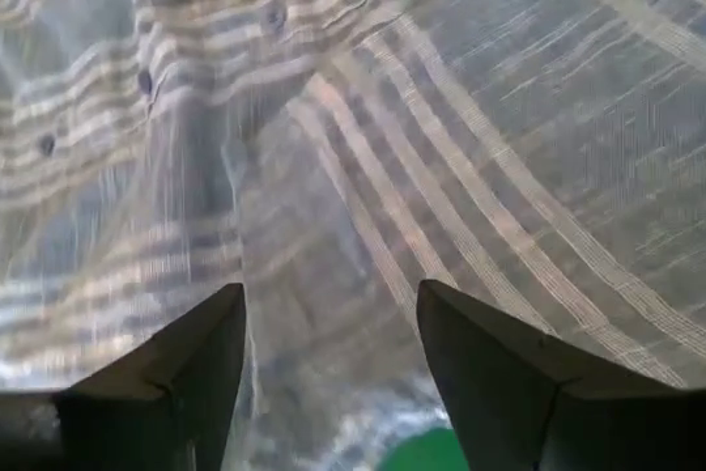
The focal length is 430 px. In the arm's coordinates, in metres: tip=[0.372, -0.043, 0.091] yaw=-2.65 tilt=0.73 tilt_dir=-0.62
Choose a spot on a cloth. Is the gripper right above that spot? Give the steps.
Cloth: at (404, 155)
Where the gripper would land: (377, 327)
Error right in the picture ≈ 0.015 m
Error up in the picture ≈ 0.073 m
Picture right, in the arm's axes = (cos(yaw), sin(yaw)) = (cos(-2.65), sin(-2.65)) = (-0.882, -0.472)
Picture up, in the arm's axes = (-sin(yaw), cos(yaw)) = (0.472, -0.882)
Move = error right × picture right + error up × picture up = 0.015 × (-0.882, -0.472) + 0.073 × (0.472, -0.882) = (0.021, -0.071) m
Target = tip + move = (0.372, -0.043) + (0.021, -0.071) = (0.393, -0.114) m
Distance to move = √(0.021² + (-0.071)²) = 0.074 m
Lined up (within 0.02 m)? 0.074 ≥ 0.02, so no
